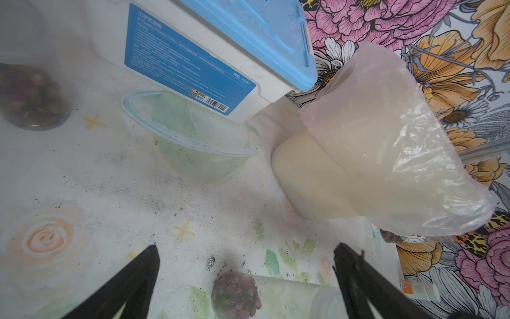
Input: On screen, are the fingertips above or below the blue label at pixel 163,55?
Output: Below
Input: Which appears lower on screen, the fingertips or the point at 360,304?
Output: The point at 360,304
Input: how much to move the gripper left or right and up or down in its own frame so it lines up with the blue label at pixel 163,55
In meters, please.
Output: Left by 0.120m / up by 0.090m
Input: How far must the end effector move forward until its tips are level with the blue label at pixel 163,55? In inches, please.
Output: 8.6in
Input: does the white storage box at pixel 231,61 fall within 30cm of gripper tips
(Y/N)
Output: Y
